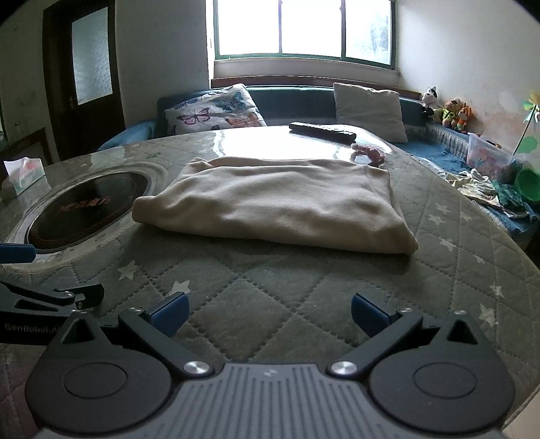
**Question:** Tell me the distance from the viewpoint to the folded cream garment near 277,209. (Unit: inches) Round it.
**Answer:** 9 in

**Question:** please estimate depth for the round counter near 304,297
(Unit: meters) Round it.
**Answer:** 0.17 m

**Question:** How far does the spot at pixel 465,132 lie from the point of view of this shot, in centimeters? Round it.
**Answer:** 141 cm

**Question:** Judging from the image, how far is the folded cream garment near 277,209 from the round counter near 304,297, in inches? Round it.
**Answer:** 3 in

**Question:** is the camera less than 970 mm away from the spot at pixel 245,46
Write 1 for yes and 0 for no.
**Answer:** 0

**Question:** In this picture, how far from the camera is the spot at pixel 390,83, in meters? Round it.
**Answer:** 2.19 m

